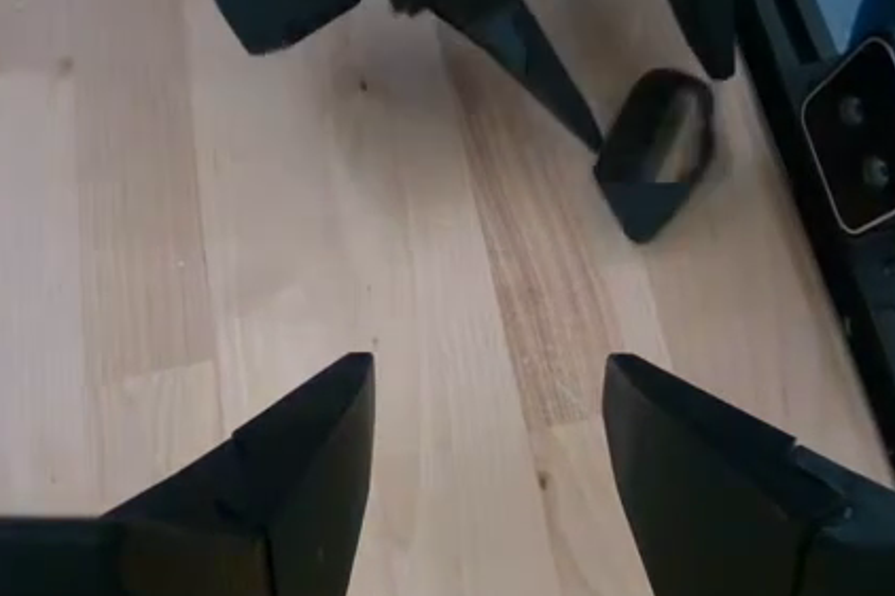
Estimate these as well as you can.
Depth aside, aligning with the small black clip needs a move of 0.06 m right and 0.00 m up.
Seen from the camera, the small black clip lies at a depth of 0.21 m.
